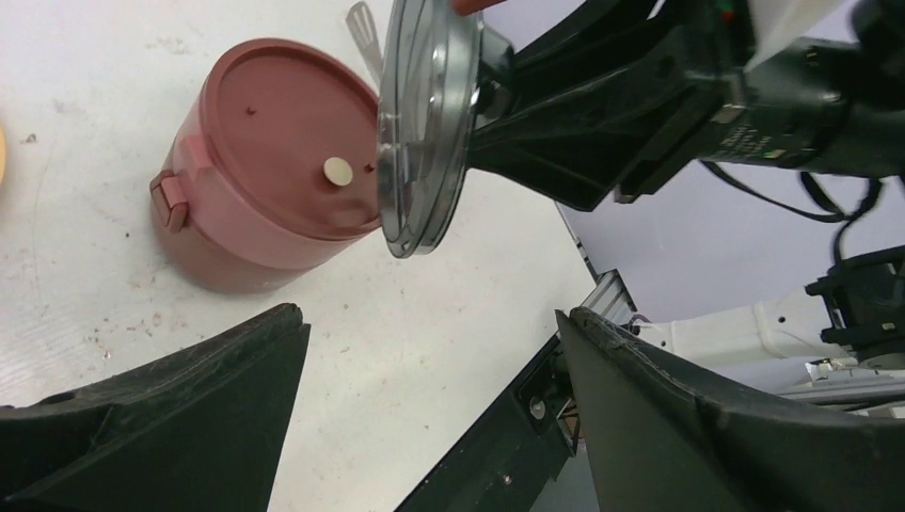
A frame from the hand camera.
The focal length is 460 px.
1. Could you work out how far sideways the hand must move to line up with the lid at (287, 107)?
left by 10.6cm
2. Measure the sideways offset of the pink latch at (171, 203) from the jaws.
left by 17.6cm
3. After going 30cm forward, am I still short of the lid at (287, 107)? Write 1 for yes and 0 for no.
0
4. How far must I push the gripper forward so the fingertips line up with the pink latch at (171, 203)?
~13.2cm
